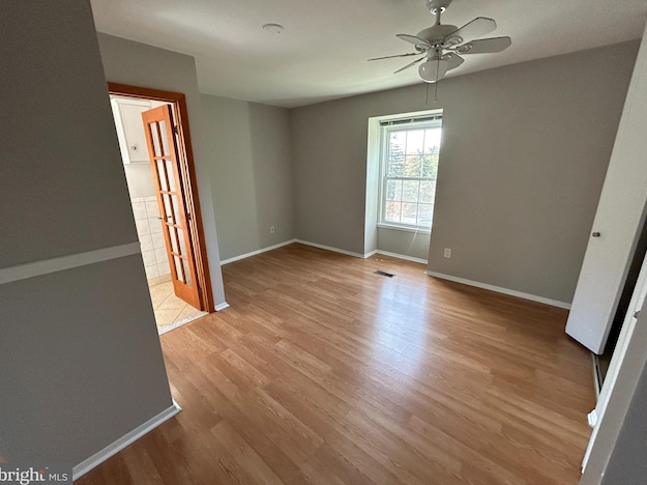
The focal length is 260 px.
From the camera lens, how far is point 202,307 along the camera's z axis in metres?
2.77

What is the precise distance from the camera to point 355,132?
382 centimetres

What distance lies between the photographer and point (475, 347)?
217 cm

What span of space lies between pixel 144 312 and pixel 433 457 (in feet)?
5.66

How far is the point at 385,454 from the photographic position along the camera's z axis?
1.39 metres

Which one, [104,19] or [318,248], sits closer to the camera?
[104,19]

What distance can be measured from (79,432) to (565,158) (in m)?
4.05

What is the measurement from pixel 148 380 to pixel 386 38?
2799 mm

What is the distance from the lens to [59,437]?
1.24 m

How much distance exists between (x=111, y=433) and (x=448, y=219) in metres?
3.55

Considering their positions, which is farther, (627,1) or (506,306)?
(506,306)

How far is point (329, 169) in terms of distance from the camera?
14.1ft

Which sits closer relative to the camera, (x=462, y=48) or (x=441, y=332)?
(x=462, y=48)

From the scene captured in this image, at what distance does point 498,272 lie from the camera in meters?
3.03

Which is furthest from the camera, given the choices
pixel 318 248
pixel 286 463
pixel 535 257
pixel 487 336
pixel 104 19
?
pixel 318 248

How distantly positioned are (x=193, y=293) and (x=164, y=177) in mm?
1262

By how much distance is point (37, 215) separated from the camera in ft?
3.44

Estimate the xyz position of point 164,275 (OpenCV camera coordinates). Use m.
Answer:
(-2.19, 0.44, 3.54)

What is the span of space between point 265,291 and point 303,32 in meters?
2.58

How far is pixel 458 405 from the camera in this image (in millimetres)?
1658

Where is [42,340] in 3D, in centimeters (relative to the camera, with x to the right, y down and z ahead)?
(-123, 43, 113)

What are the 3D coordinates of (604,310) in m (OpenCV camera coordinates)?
(2.10, 0.51, 1.94)

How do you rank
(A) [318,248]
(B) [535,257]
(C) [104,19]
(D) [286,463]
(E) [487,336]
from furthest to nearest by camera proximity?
(A) [318,248], (B) [535,257], (E) [487,336], (C) [104,19], (D) [286,463]
